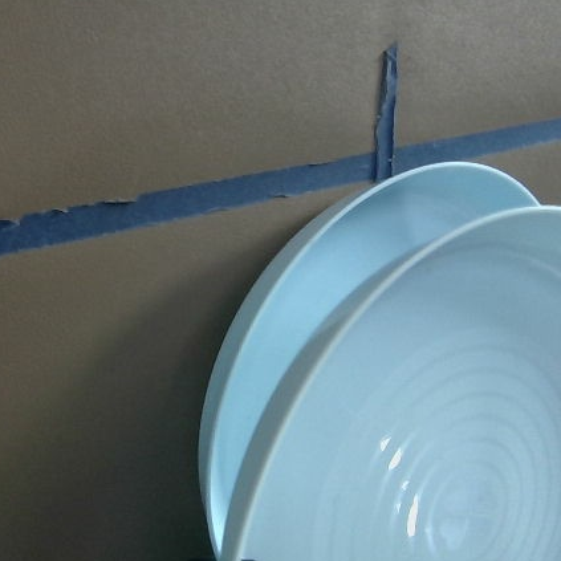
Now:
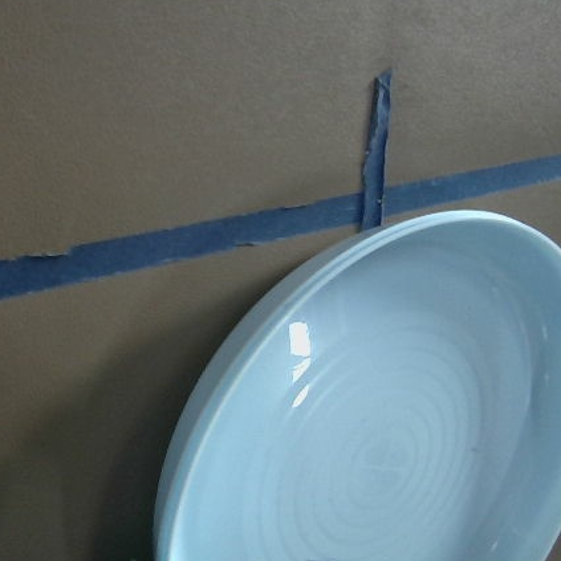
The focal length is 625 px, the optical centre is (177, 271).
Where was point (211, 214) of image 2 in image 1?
[251, 168]
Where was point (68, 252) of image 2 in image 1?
[135, 199]
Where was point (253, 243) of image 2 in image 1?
[286, 195]
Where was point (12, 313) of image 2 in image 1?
[90, 252]
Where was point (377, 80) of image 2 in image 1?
[385, 52]
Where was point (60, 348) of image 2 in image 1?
[129, 284]
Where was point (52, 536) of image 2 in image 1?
[121, 455]
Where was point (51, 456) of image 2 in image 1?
[121, 382]
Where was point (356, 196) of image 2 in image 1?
[370, 155]
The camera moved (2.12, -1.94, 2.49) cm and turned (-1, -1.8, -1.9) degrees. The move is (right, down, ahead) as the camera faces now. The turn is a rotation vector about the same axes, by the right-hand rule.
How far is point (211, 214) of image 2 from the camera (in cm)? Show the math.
Match in image 1: (251, 168)
Lens distortion: small
Without the rotation = (251, 168) rotated by (1, 1.8, 1.9) degrees = (275, 159)
Shift in x = 275 − 211 = 64 px
Pixels from centre = 275 − 177 = 98 px
Depth = (focal length × move right − pixels from centre × move ahead) / shift = (625 × 2.12 − 98 × 2.49) / 64 = (1325 − 244.02) / 64 = 1080.98 / 64 = 16.9 cm
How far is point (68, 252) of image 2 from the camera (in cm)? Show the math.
Match in image 1: (135, 199)
Lens distortion: small
Without the rotation = (135, 199) rotated by (1, 1.8, 1.9) degrees = (157, 187)
Shift in x = 157 − 68 = 89 px
Pixels from centre = 157 − 177 = -20 px
Depth = (focal length × move right − pixels from centre × move ahead) / shift = (625 × 2.12 − (-20) × 2.49) / 89 = (1325 − (-49.8)) / 89 = 1374.8 / 89 = 15.4 cm
